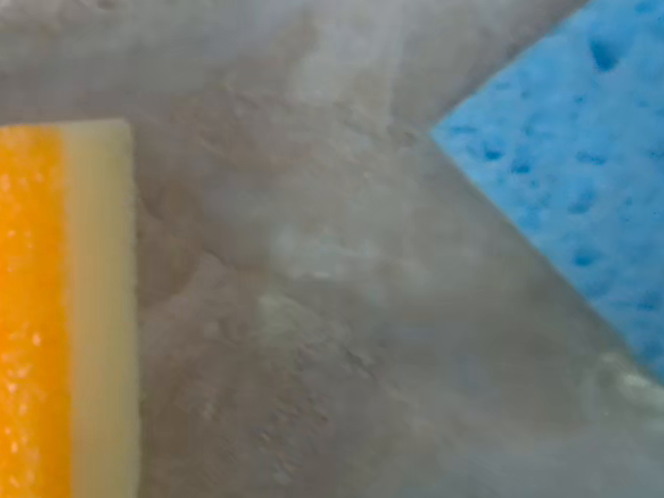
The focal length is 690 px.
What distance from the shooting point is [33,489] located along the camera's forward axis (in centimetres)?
8.0

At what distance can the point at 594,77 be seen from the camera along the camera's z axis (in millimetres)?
108

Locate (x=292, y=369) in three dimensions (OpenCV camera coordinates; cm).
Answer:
(-0.7, 2.0, 13.0)

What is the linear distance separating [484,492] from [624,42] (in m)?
0.064

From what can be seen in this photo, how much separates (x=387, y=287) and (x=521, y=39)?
0.126 feet

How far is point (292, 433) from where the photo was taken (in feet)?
0.430

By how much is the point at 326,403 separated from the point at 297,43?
0.057 metres

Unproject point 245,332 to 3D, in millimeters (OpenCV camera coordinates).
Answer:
(-15, 14, 130)

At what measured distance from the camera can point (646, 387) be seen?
0.412 feet

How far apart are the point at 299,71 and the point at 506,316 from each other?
0.047 meters

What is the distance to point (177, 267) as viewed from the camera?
0.423ft

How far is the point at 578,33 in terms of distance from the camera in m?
0.108

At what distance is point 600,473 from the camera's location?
127 millimetres

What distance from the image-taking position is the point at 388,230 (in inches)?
4.93

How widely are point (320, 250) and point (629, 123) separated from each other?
42mm

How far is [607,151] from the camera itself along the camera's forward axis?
109 mm

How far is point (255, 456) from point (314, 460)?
10mm

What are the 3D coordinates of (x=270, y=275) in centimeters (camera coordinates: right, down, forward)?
(-1.1, 0.4, 12.8)
